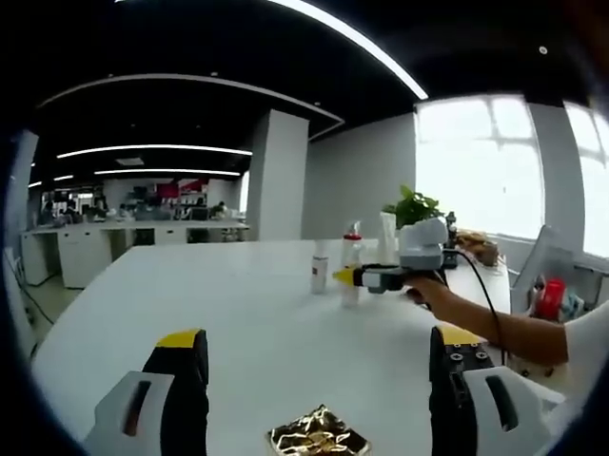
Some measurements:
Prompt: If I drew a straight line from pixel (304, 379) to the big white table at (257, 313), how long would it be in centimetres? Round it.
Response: 17 centimeters

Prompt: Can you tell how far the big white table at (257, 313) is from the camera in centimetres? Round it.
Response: 33 centimeters

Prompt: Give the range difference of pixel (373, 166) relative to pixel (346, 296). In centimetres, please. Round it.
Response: 242 centimeters

